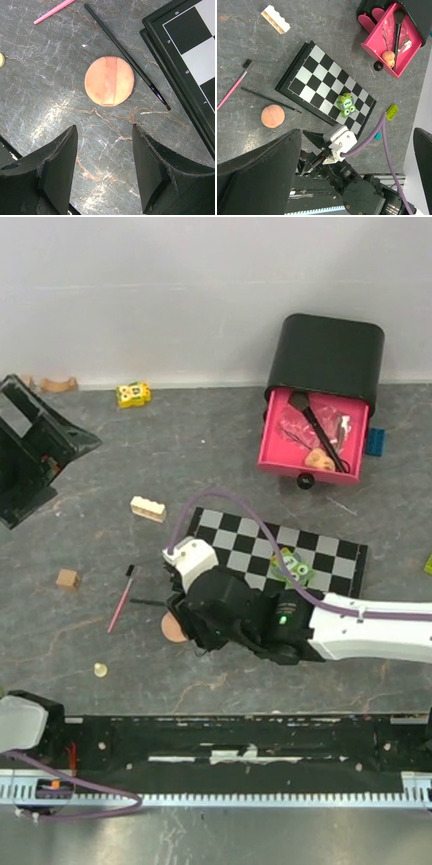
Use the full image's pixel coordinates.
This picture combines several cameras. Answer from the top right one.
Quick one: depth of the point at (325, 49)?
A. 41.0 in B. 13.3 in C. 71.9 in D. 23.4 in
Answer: D
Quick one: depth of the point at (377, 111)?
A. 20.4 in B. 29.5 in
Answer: B
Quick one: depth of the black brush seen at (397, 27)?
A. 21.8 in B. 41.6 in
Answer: A
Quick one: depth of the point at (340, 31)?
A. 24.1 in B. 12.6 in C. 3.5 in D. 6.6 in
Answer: A
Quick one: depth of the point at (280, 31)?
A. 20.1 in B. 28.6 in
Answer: A
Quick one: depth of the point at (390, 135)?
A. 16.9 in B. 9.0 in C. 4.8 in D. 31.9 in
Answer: D
